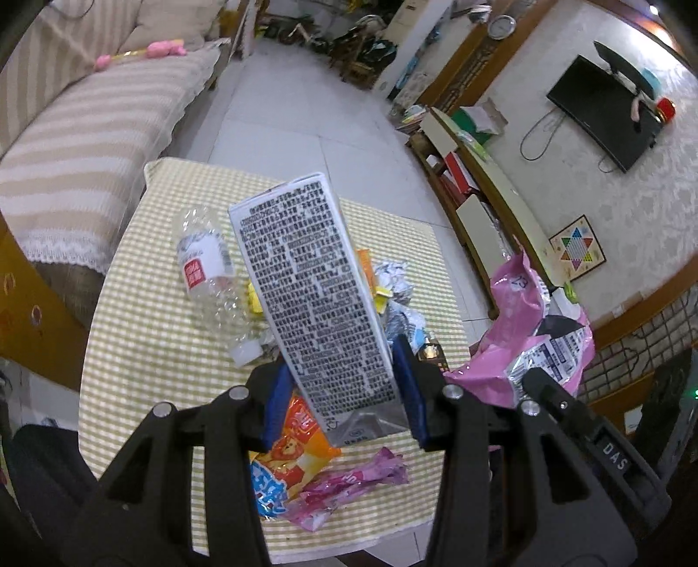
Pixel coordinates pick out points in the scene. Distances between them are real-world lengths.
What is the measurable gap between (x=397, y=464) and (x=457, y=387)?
19.8 centimetres

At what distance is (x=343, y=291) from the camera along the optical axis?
8.4 cm

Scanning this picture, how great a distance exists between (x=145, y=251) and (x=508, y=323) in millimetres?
377

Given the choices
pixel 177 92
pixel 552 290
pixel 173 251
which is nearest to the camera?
pixel 173 251

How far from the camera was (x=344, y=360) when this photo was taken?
8.7 centimetres

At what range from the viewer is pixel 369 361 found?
0.09m

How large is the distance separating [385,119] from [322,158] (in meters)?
1.25

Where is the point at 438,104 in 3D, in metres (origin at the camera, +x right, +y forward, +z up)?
(0.844, 2.042, 1.587)

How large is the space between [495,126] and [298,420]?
7.041 feet

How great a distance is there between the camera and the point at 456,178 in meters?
1.47

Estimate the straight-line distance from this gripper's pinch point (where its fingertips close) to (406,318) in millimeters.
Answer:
213

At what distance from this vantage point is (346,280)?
0.08 meters

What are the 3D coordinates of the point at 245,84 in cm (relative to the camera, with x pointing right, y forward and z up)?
(-76.5, 153.9, 142.3)

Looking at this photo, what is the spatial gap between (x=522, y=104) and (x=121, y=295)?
2.25 meters

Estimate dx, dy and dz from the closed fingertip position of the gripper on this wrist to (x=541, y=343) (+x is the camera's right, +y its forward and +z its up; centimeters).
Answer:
(12.8, 1.0, -1.1)

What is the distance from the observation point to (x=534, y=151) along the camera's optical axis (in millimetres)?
1316

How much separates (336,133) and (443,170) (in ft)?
2.44

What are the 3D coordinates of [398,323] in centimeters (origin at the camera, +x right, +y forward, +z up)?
(6.2, 31.8, -6.0)

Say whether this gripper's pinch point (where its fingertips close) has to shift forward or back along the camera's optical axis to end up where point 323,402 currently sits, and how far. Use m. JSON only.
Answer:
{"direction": "back", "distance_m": 0.040}

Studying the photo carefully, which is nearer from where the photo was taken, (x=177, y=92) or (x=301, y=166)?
(x=177, y=92)

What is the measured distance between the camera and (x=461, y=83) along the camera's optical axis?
177.4 cm

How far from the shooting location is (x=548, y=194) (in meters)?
1.26

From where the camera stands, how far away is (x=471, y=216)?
1.38 metres

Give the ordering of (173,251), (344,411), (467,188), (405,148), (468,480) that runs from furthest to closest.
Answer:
(405,148) > (467,188) > (173,251) > (344,411) > (468,480)

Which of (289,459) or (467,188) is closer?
(289,459)

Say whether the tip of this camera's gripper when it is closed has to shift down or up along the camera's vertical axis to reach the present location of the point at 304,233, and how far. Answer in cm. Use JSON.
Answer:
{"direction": "up", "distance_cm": 4.7}

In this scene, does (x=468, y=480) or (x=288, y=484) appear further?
(x=288, y=484)
